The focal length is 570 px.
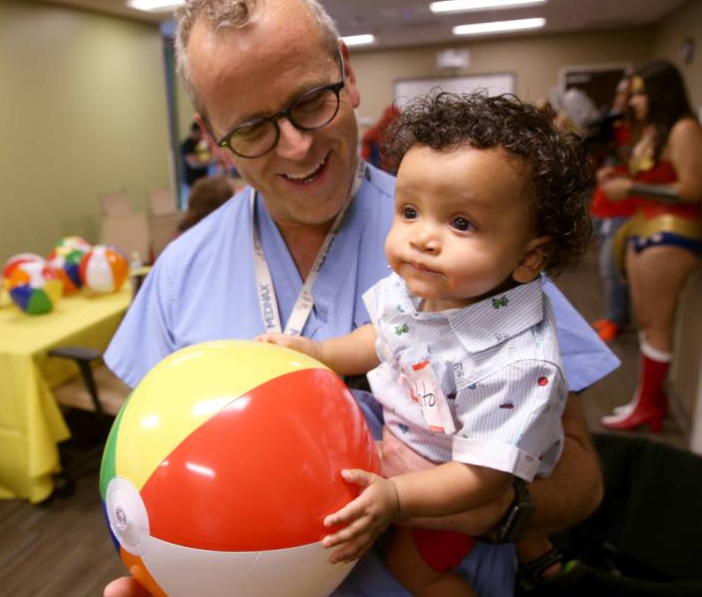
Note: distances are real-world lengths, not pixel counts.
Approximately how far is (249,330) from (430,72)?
10.9m

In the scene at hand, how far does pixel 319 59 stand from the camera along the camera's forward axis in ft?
3.40

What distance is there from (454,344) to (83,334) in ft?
7.78

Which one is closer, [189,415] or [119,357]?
[189,415]

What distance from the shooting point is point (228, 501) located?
2.26 ft

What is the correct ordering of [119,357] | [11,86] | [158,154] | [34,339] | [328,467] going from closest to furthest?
[328,467] < [119,357] < [34,339] < [11,86] < [158,154]

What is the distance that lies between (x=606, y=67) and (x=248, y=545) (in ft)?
36.5

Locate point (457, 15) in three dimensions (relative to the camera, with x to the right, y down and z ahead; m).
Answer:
(1.49, -3.94, 7.98)

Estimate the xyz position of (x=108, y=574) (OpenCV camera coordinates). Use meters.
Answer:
(-1.00, 1.14, 2.38)

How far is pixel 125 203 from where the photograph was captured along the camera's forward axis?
23.9 ft

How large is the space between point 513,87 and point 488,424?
34.0 ft

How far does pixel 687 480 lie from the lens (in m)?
2.04

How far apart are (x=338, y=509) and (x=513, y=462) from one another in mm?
254

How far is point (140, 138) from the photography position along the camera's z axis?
8.16m

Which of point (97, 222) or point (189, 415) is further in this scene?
point (97, 222)

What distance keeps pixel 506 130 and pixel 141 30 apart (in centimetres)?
865

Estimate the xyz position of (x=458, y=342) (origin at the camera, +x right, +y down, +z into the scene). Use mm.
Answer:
(165, 68, 878)

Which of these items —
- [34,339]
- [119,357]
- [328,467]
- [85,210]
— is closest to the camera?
[328,467]

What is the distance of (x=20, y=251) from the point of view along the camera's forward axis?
6313mm

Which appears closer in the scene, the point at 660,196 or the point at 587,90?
the point at 660,196

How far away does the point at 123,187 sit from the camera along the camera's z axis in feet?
25.7

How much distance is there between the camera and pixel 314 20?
104 cm

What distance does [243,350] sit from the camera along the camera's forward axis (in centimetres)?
84
